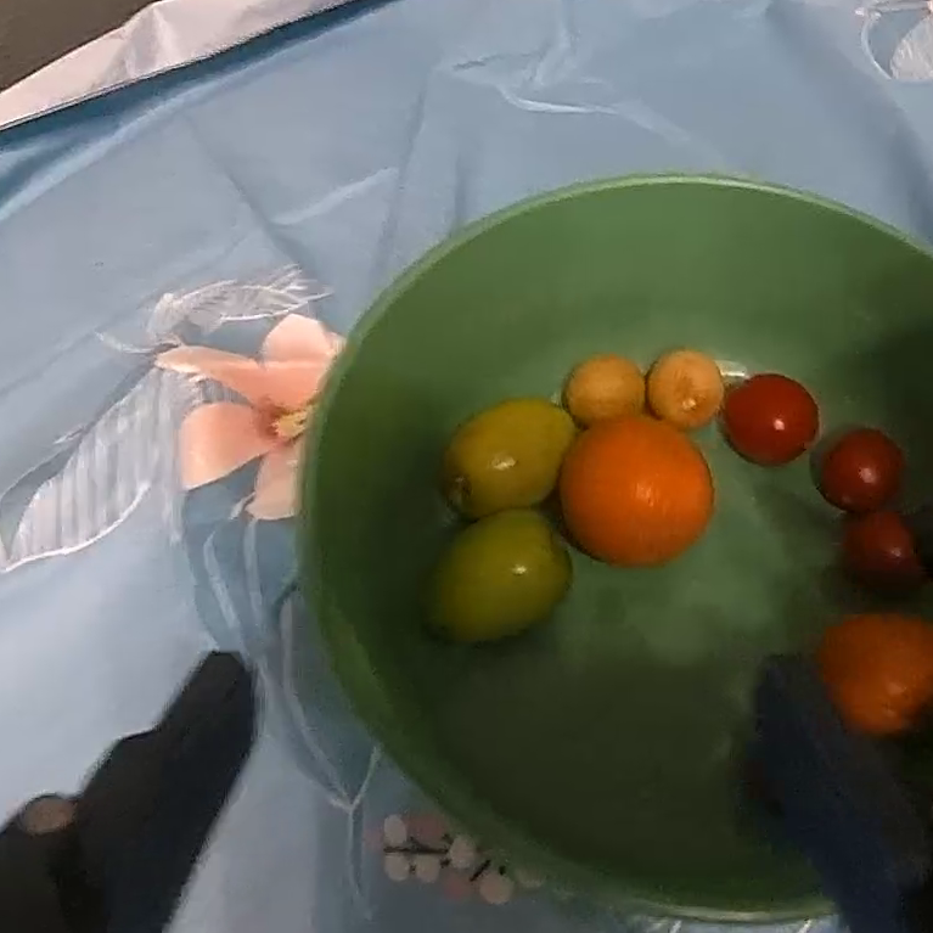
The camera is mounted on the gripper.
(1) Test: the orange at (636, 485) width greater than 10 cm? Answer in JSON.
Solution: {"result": false}
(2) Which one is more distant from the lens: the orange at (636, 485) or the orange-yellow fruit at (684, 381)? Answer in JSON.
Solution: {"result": "orange-yellow fruit"}
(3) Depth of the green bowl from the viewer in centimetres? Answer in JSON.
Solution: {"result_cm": 19.6}
